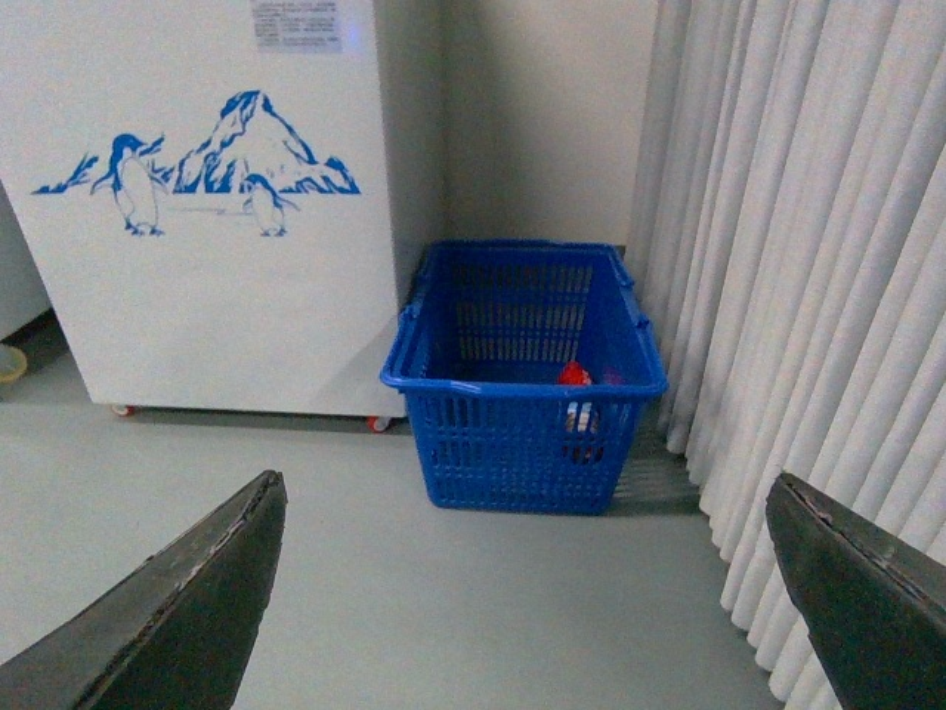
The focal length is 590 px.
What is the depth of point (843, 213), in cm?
48.0
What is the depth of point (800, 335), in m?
0.552
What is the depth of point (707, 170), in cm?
78.5
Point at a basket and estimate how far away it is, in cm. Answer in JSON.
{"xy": [488, 443], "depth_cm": 77.7}
